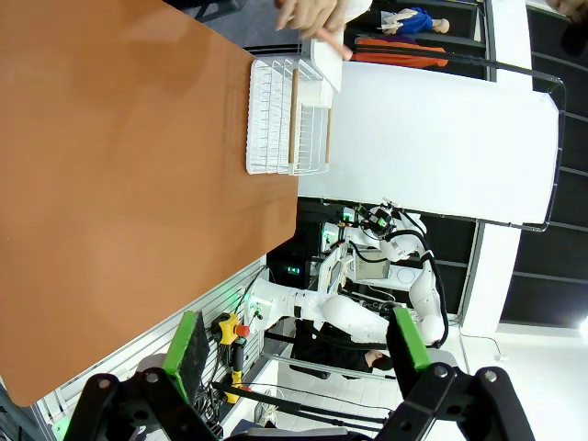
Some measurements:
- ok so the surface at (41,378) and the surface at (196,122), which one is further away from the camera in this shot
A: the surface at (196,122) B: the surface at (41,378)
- A: the surface at (196,122)
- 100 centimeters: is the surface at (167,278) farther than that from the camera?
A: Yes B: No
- B: No
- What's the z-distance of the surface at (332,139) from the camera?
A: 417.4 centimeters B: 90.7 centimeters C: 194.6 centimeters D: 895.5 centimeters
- C: 194.6 centimeters
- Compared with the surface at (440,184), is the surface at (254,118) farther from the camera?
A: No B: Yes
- A: No
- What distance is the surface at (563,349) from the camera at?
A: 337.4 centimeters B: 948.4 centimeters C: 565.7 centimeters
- A: 337.4 centimeters
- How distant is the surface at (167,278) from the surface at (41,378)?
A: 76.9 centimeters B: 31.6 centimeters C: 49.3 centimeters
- B: 31.6 centimeters
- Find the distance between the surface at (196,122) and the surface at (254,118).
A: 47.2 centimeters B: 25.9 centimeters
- B: 25.9 centimeters
